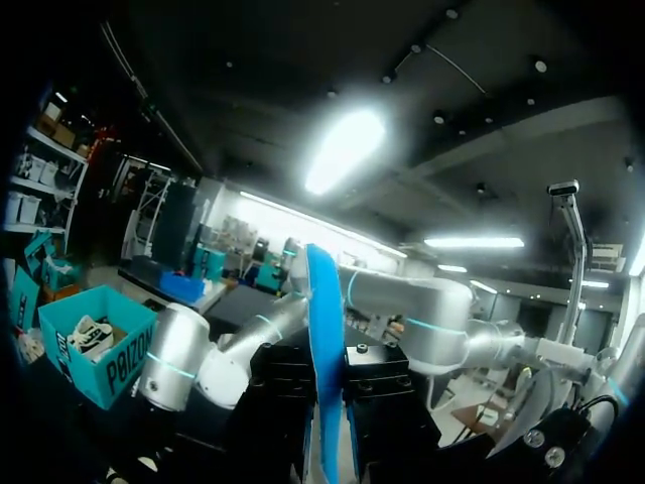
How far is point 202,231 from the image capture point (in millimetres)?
1765

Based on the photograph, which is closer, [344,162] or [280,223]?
[344,162]

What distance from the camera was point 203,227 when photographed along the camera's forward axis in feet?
5.795

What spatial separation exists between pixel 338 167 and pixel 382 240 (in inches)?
134.40

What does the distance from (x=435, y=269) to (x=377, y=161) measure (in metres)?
4.567

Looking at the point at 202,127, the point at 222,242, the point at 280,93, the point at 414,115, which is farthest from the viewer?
the point at 222,242

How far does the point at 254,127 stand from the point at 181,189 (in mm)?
2487

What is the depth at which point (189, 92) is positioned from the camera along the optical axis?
7.135 ft

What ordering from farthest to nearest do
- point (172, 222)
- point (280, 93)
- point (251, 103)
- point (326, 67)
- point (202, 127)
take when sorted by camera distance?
point (202, 127) → point (251, 103) → point (280, 93) → point (326, 67) → point (172, 222)

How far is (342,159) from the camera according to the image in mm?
2803

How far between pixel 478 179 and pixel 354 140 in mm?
2170

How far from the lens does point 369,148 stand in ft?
9.385

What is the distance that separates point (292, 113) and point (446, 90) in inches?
82.62

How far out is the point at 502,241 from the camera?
8.392 feet

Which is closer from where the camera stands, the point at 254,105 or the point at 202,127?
the point at 254,105

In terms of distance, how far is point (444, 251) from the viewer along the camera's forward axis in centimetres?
555.6

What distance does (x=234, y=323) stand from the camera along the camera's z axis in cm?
115.1

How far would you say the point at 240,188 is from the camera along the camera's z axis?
5643 millimetres

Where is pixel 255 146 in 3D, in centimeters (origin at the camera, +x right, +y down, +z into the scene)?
(-158.6, -219.4, 402.0)

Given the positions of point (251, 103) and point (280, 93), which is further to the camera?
point (251, 103)

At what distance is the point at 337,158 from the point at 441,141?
57.56 inches

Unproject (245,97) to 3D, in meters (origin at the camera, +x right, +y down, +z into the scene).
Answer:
(-1.228, -2.218, 2.363)

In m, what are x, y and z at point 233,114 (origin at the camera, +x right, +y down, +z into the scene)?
(-1.691, -2.368, 2.935)
